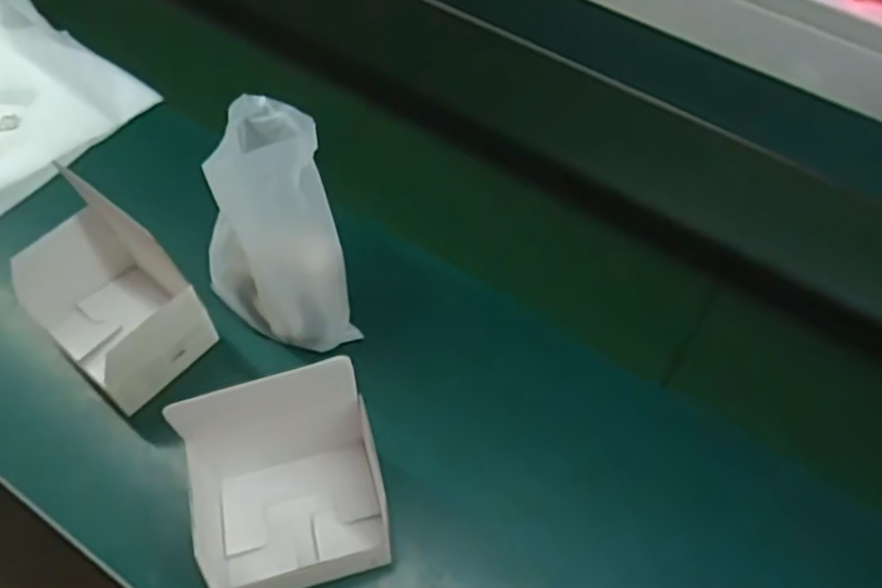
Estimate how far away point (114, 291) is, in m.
0.673
